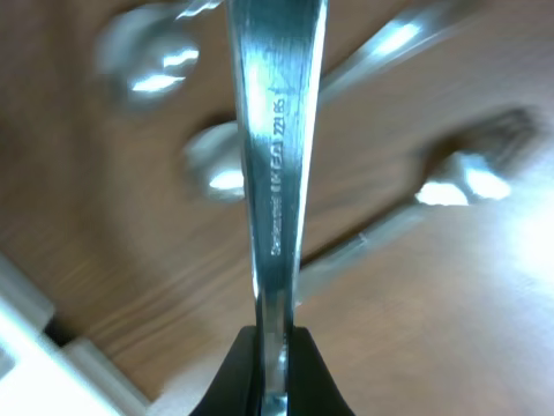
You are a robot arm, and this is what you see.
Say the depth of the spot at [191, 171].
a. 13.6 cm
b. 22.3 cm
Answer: b.
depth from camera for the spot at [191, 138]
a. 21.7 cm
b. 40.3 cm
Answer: a.
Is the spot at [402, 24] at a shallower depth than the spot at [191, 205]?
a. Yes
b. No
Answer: a.
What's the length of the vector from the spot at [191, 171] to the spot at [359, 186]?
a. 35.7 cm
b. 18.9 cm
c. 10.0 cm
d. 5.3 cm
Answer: c.
